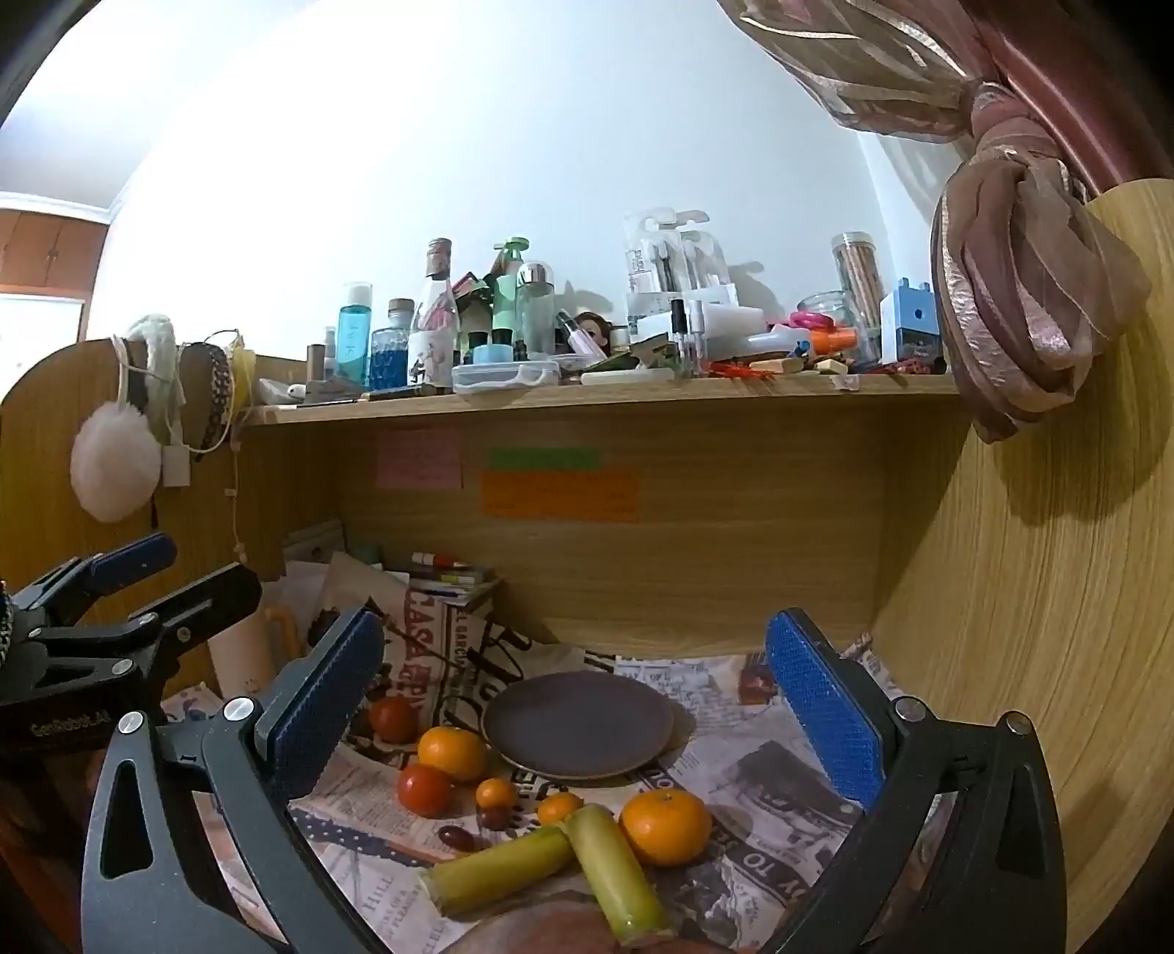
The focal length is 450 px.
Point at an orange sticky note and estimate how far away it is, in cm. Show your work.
Location: (511, 494)
Edges: (482, 496), (637, 496)
Apparent size = 637 - 482 = 155 px
Real size: about 20.1 cm
Depth = focal length * real size / apparent size = 450 * 20.1 / 155 = 58.4 cm
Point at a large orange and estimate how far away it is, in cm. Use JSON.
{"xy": [666, 826], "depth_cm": 22.7}
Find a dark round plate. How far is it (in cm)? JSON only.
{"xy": [569, 726], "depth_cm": 41.5}
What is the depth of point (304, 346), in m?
0.66
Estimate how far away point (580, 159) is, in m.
0.52
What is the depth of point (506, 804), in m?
0.29
